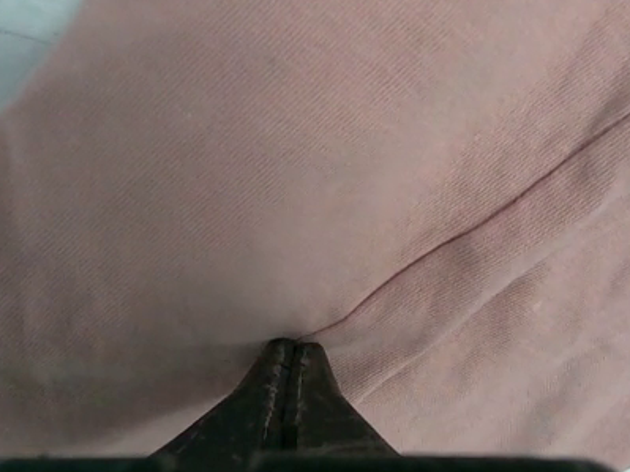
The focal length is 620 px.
What distance is the surface at (294, 63) from the camera at in mm? Return JSON.
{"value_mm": 111}
Roughly how far is the surface at (616, 351) from the surface at (409, 191) in the actual scene in mm? Return JSON.
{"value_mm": 80}
Which object, the surface at (616, 351) or the surface at (409, 191), has more distance to the camera? Return JSON.
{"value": "surface at (616, 351)"}
Checking: how far is the surface at (499, 191) from my camera right now in mm? Return JSON.
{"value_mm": 135}
Report the depth value at the surface at (482, 243). Report lengths in mm. Return JSON.
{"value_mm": 137}
The surface at (482, 243) and the surface at (523, 163): distance in mm? Return JSON.
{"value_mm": 19}
